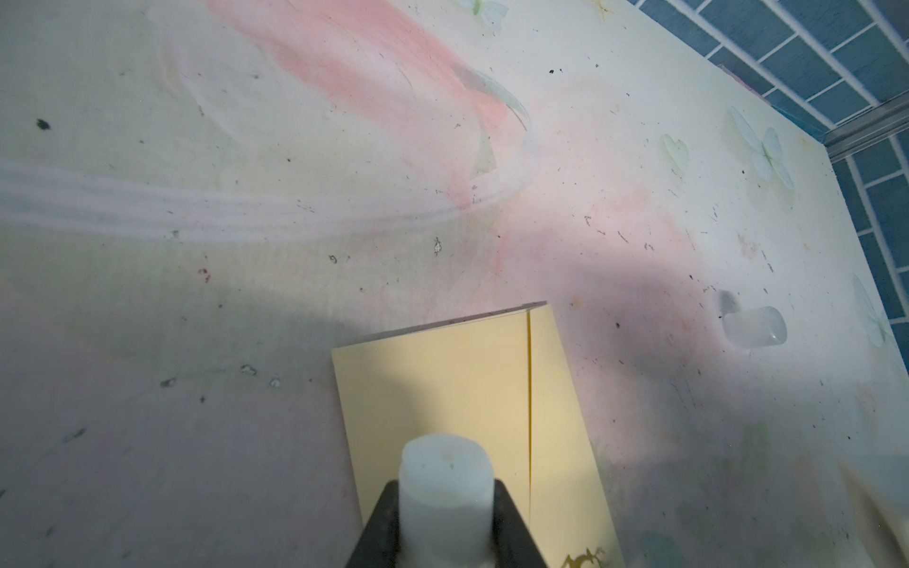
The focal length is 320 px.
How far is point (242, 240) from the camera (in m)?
0.117
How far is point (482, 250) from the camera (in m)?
0.161
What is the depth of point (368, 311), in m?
0.129
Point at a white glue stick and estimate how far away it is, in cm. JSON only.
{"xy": [445, 472], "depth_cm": 7.1}
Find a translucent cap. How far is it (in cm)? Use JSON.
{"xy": [755, 327], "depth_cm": 22.0}
